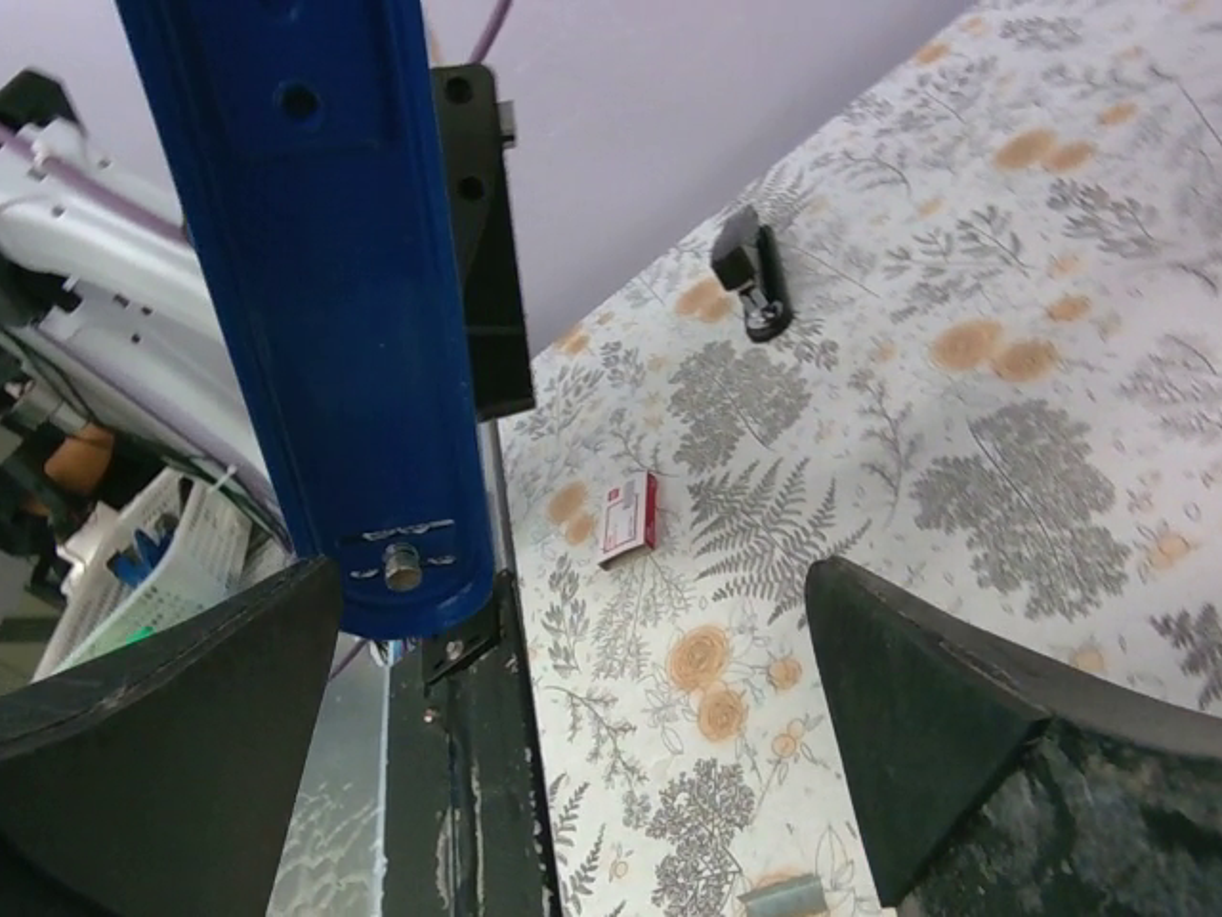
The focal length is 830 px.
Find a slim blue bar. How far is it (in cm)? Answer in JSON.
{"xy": [285, 81], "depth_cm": 10.0}
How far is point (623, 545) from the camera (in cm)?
54.7
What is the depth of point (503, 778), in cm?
49.7
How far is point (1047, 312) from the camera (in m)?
0.454
